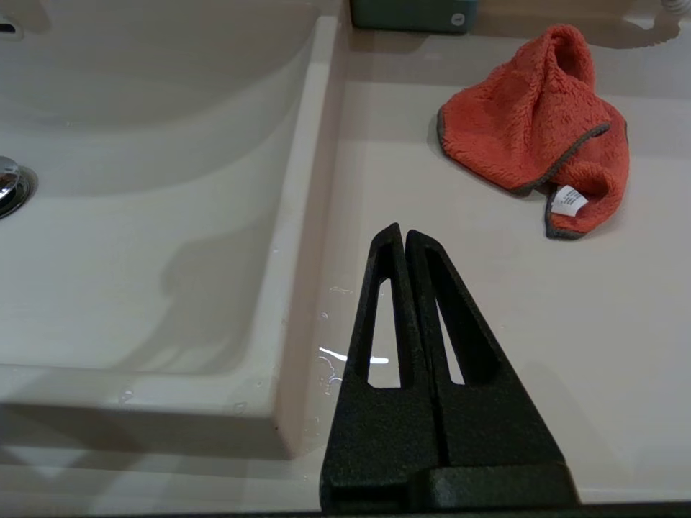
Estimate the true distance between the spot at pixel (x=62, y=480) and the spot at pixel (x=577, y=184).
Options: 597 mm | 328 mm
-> 328 mm
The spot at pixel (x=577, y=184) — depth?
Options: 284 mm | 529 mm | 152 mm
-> 284 mm
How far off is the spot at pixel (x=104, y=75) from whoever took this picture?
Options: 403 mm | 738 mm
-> 403 mm
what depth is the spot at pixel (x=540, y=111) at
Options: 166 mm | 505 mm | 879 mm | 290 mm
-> 290 mm
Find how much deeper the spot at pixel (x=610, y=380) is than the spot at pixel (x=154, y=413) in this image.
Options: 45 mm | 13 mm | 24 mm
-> 45 mm
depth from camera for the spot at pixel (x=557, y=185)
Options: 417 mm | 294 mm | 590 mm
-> 294 mm
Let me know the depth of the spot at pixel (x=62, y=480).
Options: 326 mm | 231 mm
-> 231 mm
